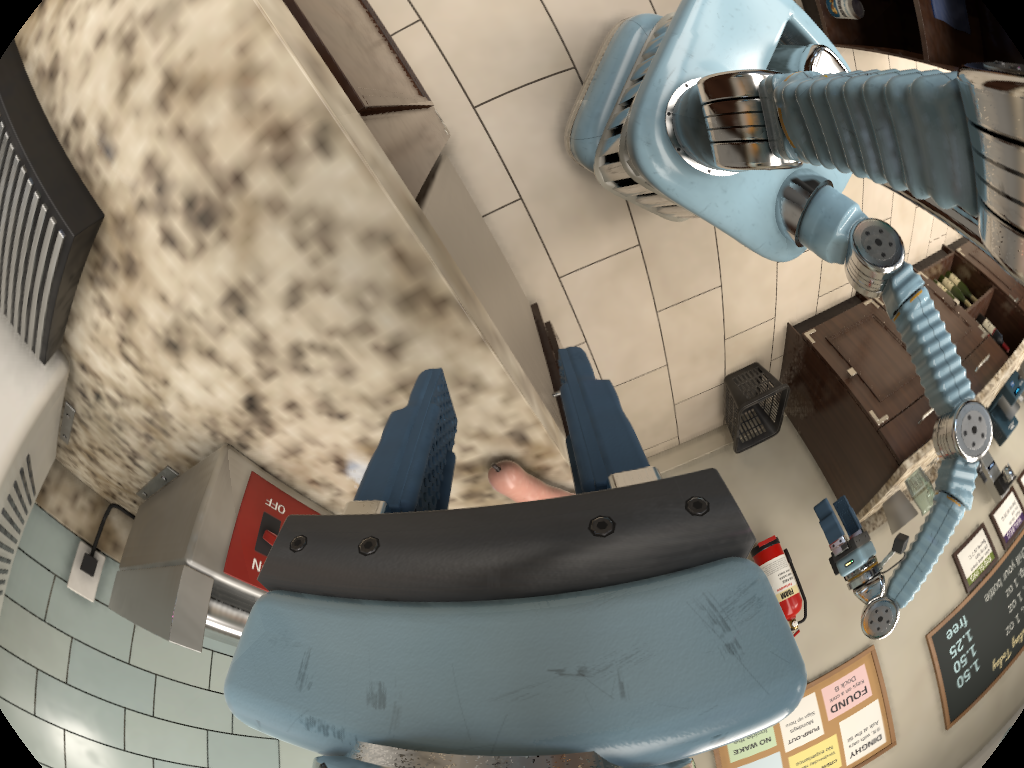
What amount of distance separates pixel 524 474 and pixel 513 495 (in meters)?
0.018

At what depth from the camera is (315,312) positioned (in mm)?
164

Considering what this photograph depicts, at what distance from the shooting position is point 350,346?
0.597 ft

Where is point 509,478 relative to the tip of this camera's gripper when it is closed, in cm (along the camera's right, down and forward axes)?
(0.1, 6.5, 9.6)

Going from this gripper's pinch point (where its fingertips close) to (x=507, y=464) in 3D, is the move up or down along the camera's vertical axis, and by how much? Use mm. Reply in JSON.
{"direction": "down", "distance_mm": 55}

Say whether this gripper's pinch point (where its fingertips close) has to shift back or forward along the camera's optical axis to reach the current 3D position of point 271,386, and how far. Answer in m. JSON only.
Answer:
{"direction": "forward", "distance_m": 0.040}

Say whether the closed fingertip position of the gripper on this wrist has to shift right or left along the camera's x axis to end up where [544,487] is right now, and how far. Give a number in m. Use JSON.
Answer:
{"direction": "right", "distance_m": 0.028}

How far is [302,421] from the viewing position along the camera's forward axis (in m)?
0.217

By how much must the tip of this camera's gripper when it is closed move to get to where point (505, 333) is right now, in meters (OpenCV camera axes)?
(-0.008, -0.083, 0.434)

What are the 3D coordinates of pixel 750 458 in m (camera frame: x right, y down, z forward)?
(1.305, 0.408, 1.679)

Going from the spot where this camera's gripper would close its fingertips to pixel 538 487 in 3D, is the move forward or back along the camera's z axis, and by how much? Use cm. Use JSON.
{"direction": "forward", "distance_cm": 11.8}

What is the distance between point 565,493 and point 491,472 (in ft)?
0.257

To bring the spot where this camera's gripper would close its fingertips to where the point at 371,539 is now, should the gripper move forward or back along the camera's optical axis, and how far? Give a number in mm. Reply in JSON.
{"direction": "back", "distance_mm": 91}

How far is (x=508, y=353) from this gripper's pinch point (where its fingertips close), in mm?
78

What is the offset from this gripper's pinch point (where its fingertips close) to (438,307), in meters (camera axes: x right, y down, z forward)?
(-0.033, -0.038, 0.019)

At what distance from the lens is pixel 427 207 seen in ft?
1.433

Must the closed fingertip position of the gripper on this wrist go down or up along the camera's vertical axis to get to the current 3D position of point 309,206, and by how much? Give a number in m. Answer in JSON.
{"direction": "up", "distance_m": 0.078}

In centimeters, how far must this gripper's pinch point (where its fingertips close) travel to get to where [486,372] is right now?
5.4

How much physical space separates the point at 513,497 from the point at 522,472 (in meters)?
0.021

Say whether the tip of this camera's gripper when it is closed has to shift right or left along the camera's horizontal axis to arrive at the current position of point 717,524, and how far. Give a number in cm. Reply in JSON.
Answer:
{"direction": "right", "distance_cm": 3.8}
